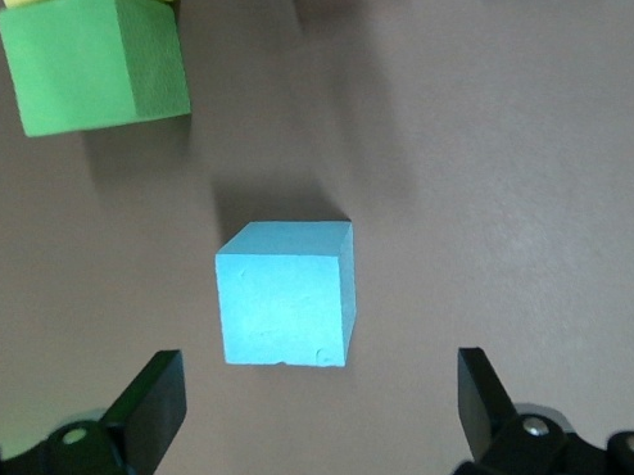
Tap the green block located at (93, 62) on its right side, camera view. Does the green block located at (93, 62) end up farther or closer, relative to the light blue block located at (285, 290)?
farther
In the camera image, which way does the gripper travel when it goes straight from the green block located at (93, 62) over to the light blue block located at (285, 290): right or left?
right
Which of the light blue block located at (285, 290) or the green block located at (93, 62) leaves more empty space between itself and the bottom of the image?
the green block
